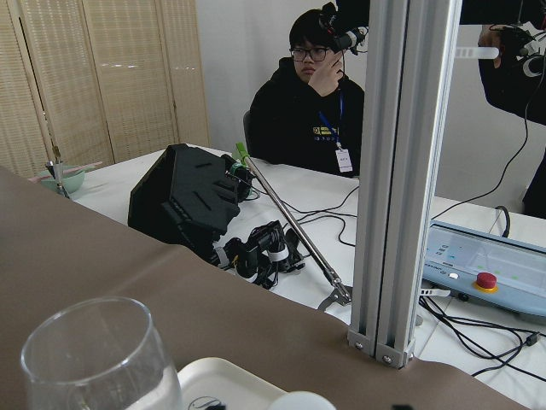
Question: What's the camera depth reading for the point at x=19, y=207?
1: 84.2 cm 2: 179.2 cm
Answer: 1

Question: Please estimate how far the point at x=420, y=237 lies from the point at x=19, y=207.
1: 55.7 cm 2: 83.4 cm
Answer: 2

Question: Between the point at x=228, y=360 and the point at x=420, y=237, what's closest to the camera?
1: the point at x=228, y=360 2: the point at x=420, y=237
Answer: 2

